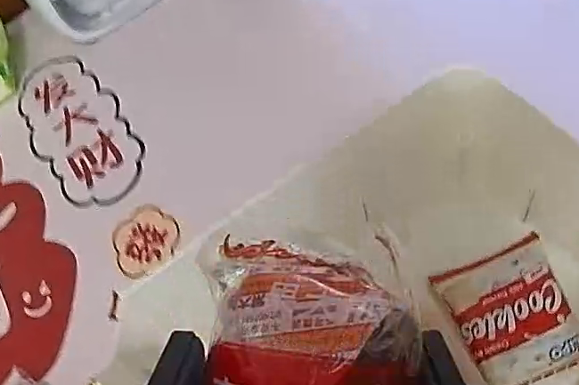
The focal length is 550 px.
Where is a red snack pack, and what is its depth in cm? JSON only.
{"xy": [313, 362], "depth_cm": 9.5}
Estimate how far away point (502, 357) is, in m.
0.260
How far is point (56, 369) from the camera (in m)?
0.325
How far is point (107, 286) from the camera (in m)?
0.350
